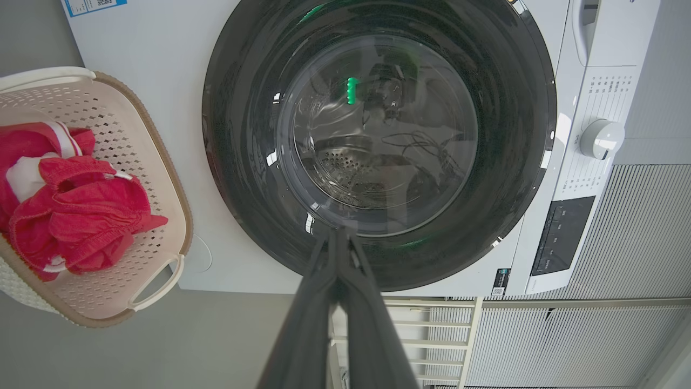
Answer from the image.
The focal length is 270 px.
the door @ (243, 179) depth estimate - 38.9 centimetres
camera depth of point (190, 322) - 61.9 centimetres
viewer distance to the knob @ (602, 138) - 32.6 centimetres
Distance (the door @ (243, 179), the basket @ (162, 162)) - 13.9 centimetres
dist point (190, 322) to the knob @ (602, 138) - 84.7 centimetres
the basket @ (162, 162) range from camera - 40.7 centimetres
